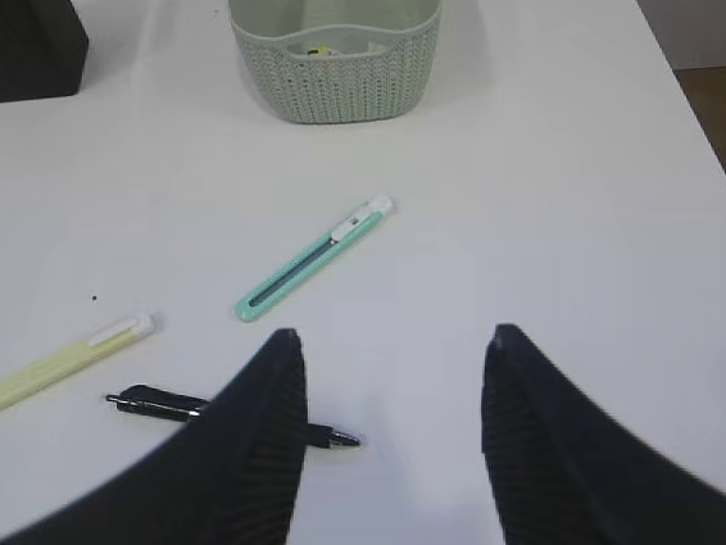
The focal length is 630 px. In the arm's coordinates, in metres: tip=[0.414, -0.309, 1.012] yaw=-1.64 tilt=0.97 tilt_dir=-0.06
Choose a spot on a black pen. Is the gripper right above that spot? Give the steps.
Black pen: at (145, 400)
Spot straight below the gripper: (393, 505)
Offset right in the picture ≈ -0.137 m
Offset up in the picture ≈ 0.056 m
Picture right, in the arm's axes = (cos(yaw), sin(yaw)) = (cos(-1.64), sin(-1.64)) = (-0.069, -0.998)
Picture up, in the arm's axes = (-sin(yaw), cos(yaw)) = (0.998, -0.069)
Move = offset right * picture right + offset up * picture up = -0.137 * (-0.069, -0.998) + 0.056 * (0.998, -0.069) = (0.065, 0.133) m
Goal = tip + move = (0.414, -0.309) + (0.065, 0.133) = (0.479, -0.176) m
Distance to move = sqrt(0.065^2 + 0.133^2) = 0.148 m
Lined up (within 0.02 m)? 0.148 >= 0.02, so no
